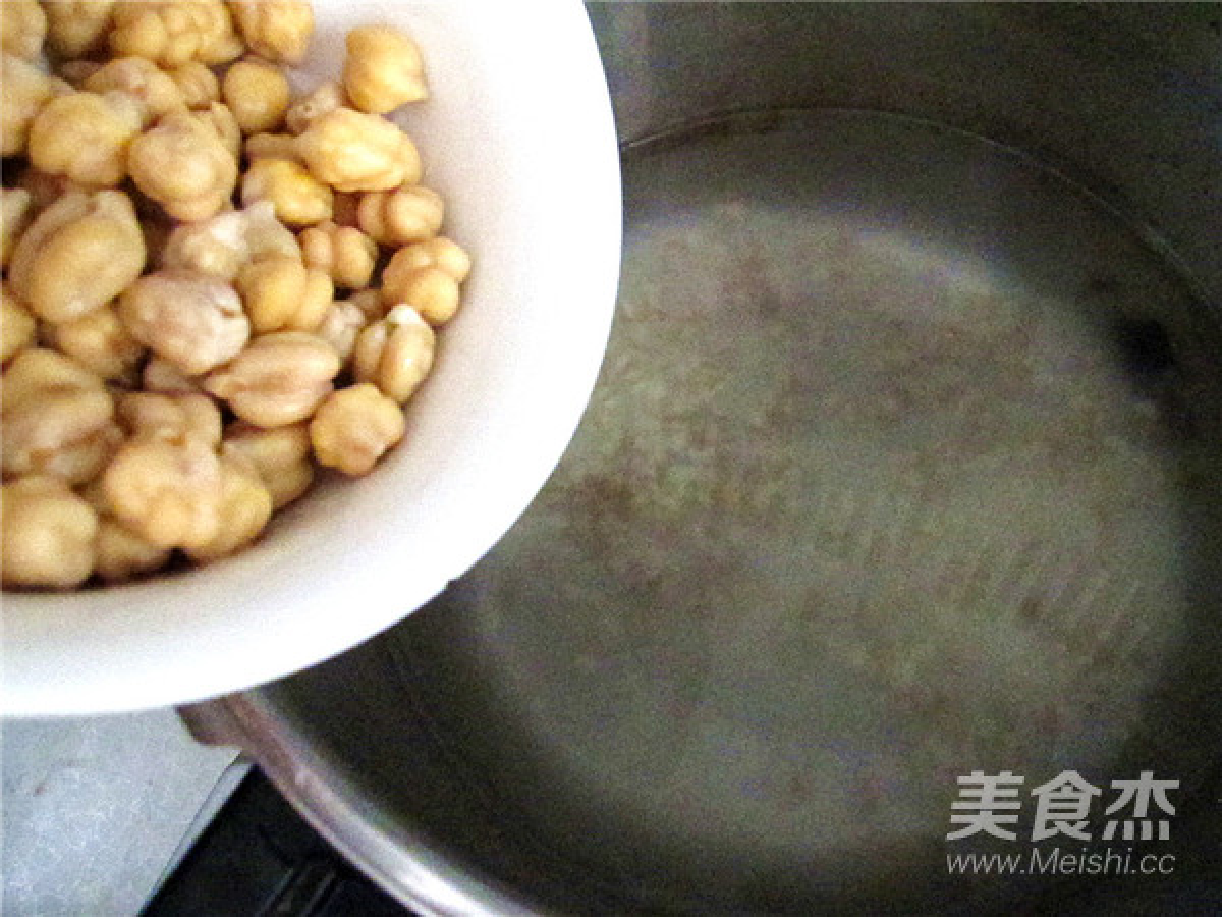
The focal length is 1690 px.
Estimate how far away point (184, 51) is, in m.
0.19
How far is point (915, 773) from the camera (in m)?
0.26
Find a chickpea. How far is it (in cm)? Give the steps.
Position in the image: (229, 241)
Opposite edges: (163, 253), (290, 231)
Size in the image = √((290 − 163)² + (253 − 231)²) = 129 px
True size ≈ 1.4 cm
Distance = focal length × true size ÷ size in the image = 1690 × 1.4 ÷ 129 = 18.3 cm
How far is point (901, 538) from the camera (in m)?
0.27
